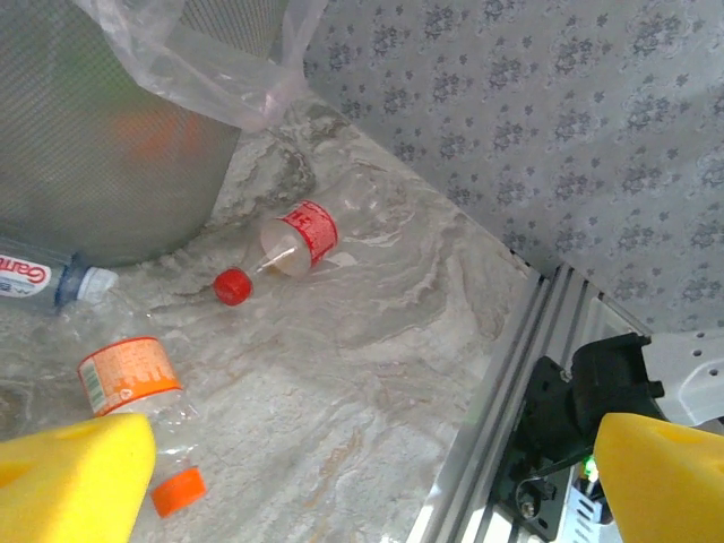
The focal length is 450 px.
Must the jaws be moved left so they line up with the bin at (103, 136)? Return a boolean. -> true
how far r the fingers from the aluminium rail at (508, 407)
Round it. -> 17in
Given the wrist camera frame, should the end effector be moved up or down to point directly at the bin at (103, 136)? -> up
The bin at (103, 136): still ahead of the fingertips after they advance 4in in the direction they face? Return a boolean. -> true
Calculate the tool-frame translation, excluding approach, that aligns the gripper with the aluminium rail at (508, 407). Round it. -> right: 6in / down: 11in
